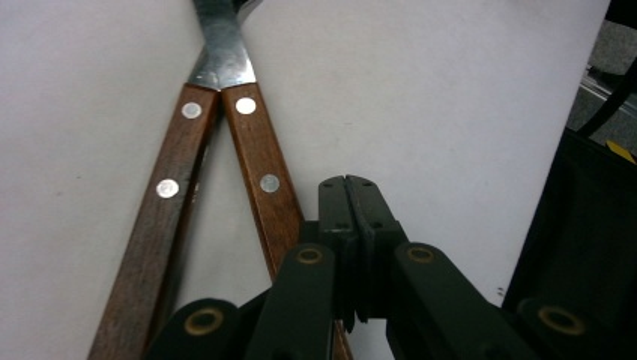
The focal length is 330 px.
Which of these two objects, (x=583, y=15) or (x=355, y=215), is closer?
(x=355, y=215)

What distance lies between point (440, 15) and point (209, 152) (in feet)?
0.39

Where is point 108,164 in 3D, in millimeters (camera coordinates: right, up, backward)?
(-69, 5, -107)

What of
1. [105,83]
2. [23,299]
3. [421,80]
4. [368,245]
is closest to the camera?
[368,245]

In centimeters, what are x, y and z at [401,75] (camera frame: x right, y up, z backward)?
(3.5, 4.4, -13.5)

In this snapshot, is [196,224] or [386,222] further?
[196,224]

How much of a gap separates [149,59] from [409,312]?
122 mm

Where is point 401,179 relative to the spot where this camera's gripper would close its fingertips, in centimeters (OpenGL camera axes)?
(2.1, 0.8, -0.8)

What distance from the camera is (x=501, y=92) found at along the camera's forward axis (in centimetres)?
14.0

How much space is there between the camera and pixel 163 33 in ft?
0.41

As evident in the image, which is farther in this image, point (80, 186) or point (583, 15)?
point (583, 15)

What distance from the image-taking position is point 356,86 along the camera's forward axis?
0.426 feet

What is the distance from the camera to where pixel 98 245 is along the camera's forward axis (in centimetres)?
10.0

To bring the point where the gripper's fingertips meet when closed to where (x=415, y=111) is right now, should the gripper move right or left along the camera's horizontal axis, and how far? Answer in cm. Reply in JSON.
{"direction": "right", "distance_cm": 2.9}

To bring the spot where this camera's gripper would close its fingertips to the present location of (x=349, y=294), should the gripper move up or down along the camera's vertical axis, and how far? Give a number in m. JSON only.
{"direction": "down", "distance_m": 0.019}

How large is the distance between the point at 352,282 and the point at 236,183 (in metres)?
0.06

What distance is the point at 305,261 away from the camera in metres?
0.07

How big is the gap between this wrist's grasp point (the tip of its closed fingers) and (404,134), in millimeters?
38

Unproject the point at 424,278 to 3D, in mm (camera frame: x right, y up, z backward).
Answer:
(20, -18, -60)

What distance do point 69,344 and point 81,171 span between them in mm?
52

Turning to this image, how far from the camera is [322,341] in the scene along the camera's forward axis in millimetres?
47

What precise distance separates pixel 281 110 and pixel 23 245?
0.09 metres

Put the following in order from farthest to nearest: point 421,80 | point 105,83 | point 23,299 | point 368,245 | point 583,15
1. point 583,15
2. point 421,80
3. point 105,83
4. point 23,299
5. point 368,245

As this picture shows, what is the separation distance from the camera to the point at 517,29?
0.501 ft

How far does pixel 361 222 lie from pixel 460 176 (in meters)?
0.07

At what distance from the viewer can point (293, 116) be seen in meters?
0.12

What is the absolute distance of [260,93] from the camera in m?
0.11
